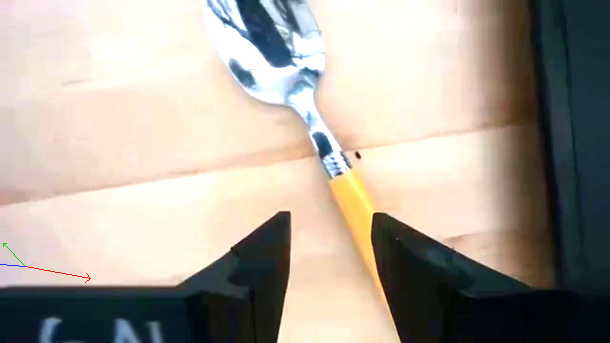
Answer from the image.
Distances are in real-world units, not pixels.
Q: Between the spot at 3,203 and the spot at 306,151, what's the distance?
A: ~14cm
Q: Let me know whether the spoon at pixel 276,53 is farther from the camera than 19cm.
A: no
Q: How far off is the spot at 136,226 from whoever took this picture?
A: ~14cm
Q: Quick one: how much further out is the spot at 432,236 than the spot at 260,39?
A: ~2cm
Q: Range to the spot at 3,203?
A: ~14cm
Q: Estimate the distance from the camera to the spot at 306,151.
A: ~14cm
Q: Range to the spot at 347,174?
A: ~13cm
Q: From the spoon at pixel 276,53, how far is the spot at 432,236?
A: ~11cm
